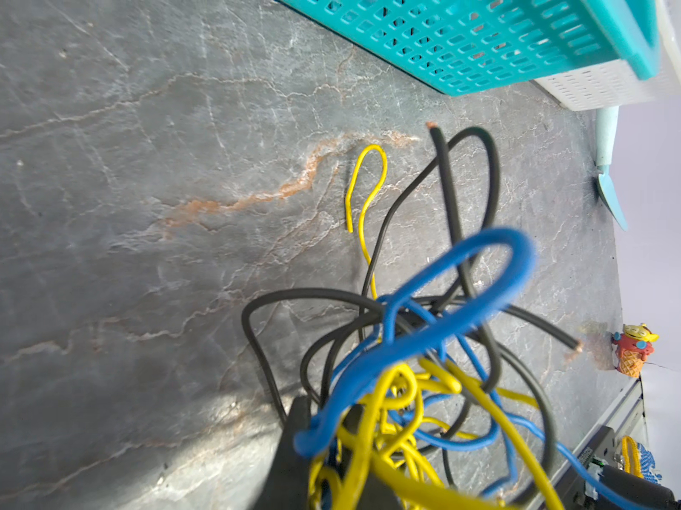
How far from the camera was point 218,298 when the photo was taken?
0.121 meters

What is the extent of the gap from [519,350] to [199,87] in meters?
0.317

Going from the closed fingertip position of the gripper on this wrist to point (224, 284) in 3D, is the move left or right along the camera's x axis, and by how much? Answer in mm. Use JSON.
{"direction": "left", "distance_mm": 43}

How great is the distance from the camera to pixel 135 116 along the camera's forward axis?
0.106m

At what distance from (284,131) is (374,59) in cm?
8.9

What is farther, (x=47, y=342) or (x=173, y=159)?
(x=173, y=159)

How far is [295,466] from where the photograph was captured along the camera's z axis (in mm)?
66

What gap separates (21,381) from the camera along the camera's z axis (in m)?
0.084

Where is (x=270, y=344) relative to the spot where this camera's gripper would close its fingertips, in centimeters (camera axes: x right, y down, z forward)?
(-2.6, -1.0, 4.0)

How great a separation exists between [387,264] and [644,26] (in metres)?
0.187

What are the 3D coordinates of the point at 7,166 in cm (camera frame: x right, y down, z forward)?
(-10.7, -2.6, 8.4)

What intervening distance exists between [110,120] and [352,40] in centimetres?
13.6

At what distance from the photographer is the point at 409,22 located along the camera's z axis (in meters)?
0.149

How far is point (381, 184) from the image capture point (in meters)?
0.185

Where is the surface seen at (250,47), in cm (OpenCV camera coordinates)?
(-4.4, -9.5, 13.6)

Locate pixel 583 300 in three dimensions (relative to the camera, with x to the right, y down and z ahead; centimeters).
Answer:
(31.5, 5.6, 40.1)

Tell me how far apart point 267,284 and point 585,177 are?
504mm

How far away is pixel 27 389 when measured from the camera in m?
0.084

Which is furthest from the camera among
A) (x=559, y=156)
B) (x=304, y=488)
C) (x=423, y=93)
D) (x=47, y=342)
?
(x=559, y=156)

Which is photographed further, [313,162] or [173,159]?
[313,162]

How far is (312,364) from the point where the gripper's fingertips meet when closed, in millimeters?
53

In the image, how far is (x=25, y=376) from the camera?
0.084m

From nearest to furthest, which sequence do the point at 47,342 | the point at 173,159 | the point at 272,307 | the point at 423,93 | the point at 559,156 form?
the point at 47,342 → the point at 173,159 → the point at 272,307 → the point at 423,93 → the point at 559,156

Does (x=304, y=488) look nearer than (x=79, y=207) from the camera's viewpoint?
Yes

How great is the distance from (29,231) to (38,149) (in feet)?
0.085

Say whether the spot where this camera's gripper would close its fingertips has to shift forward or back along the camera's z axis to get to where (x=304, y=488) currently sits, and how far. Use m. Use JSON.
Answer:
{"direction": "back", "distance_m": 0.033}

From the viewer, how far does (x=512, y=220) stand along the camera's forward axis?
11.45 inches
